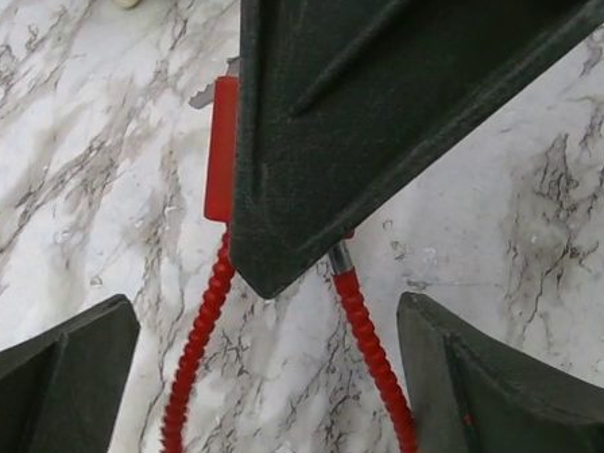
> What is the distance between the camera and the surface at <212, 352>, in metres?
Approximately 0.260 m.
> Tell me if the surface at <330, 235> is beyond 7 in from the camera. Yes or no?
No
